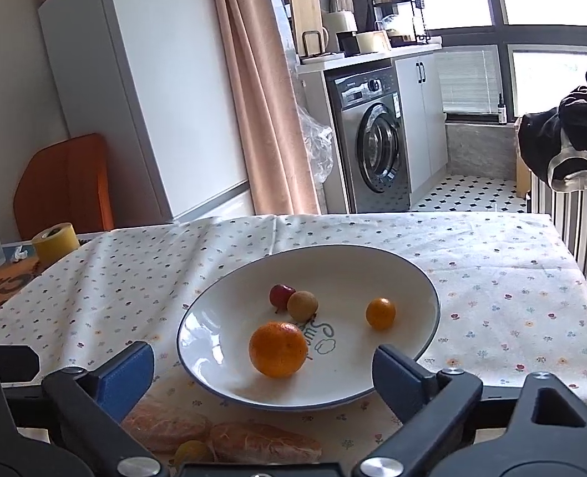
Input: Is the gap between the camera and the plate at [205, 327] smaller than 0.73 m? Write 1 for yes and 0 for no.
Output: 1
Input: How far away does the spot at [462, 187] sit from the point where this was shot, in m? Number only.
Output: 2.51
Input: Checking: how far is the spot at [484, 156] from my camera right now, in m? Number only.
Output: 2.57
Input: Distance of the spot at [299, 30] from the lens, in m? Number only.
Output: 1.64
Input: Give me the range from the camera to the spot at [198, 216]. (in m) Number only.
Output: 1.23
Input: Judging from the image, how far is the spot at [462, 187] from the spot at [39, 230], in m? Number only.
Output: 2.36
